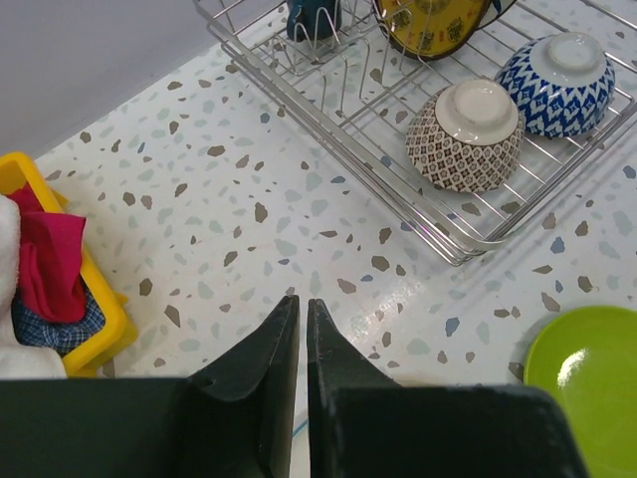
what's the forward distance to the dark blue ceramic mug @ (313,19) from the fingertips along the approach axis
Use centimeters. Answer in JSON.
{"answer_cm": 41.1}
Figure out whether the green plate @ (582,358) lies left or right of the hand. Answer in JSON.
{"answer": "right"}
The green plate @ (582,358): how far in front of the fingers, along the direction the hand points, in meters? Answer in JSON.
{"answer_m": 0.065}
